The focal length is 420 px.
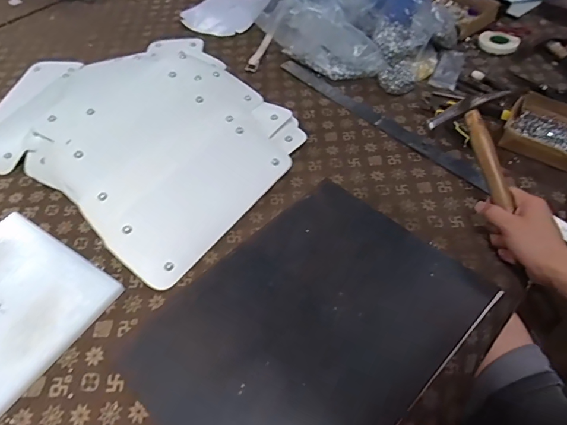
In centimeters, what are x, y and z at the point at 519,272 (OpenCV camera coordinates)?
(30.7, 7.8, 55.4)

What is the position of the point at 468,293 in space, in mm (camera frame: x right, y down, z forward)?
(234, 102, 536)

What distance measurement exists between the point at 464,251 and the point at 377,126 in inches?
11.13

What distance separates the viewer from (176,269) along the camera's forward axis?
57.9 cm

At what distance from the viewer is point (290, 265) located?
0.58 meters

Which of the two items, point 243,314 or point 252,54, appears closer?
point 243,314

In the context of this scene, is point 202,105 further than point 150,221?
Yes

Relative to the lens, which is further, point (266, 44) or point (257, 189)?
point (266, 44)

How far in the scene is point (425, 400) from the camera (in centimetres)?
46.8

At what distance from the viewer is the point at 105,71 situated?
2.630 ft

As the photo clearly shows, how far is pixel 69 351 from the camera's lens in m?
0.52

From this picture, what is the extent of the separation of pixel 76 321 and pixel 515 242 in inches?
21.64

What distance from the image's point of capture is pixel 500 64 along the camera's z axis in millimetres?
869

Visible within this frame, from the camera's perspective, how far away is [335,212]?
615mm

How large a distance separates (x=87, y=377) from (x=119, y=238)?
177mm

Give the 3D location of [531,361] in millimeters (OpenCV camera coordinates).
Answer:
(353, 212, 606)

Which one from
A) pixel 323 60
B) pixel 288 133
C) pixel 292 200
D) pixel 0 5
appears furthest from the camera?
pixel 0 5

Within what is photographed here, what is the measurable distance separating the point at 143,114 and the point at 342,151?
330 mm

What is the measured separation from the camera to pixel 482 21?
0.98 meters

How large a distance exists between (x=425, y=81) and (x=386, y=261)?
43.4 centimetres

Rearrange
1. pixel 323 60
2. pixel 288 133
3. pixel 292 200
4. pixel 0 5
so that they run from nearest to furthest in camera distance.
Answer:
1. pixel 292 200
2. pixel 288 133
3. pixel 323 60
4. pixel 0 5

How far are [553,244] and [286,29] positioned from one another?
0.58m

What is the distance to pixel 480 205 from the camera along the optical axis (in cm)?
57.8
